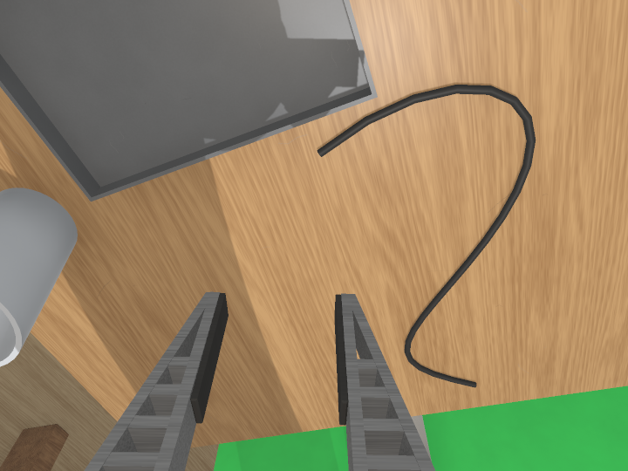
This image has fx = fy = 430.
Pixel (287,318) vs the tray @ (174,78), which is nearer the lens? tray @ (174,78)
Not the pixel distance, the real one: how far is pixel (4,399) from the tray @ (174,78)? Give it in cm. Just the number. 215.3
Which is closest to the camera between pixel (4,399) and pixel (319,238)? pixel (319,238)
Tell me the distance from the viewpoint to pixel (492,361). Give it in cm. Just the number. 34.6
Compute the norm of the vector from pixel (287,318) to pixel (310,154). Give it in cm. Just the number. 13.5
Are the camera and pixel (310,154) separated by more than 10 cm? Yes.
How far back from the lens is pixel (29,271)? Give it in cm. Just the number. 22.4
